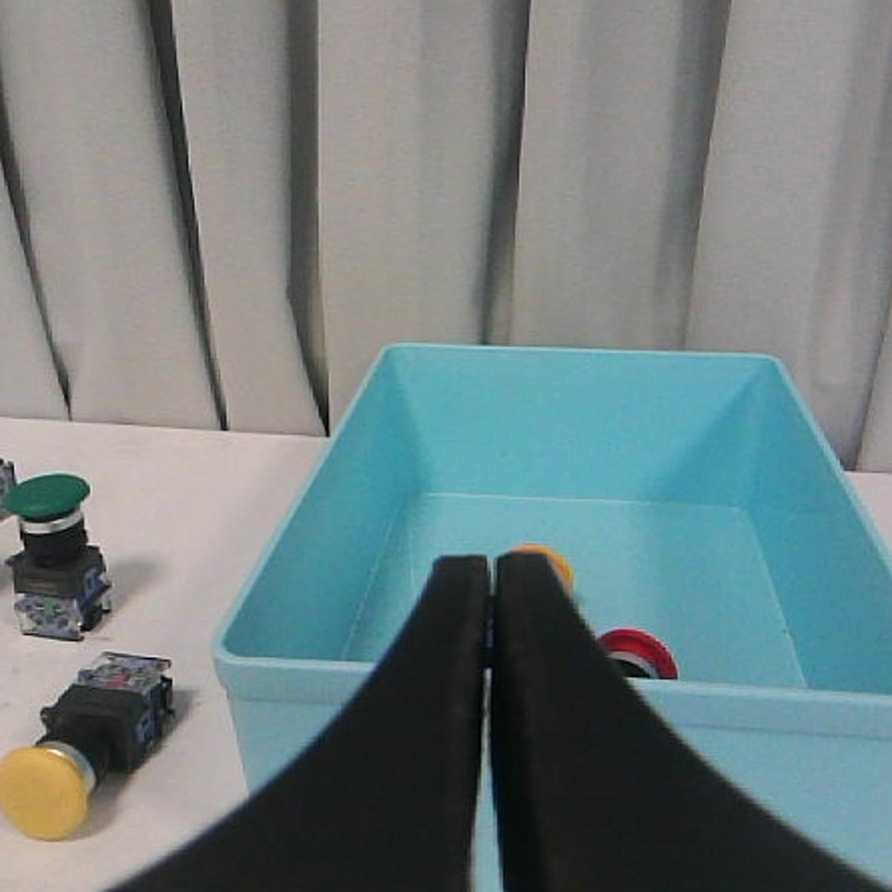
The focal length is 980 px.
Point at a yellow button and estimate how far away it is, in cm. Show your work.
Location: (41, 786)
Edge pixels: (41, 748), (41, 838)
Apparent size = 838 - 748 = 90 px
True size ≈ 3.6 cm
Depth = focal length · true size / apparent size = 980 · 3.6 / 90 = 39.2 cm
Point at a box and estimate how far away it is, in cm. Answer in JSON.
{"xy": [682, 476], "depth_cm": 61.1}
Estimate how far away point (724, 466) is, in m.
0.607
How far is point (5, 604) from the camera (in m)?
0.520
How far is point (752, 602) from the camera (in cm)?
52.2
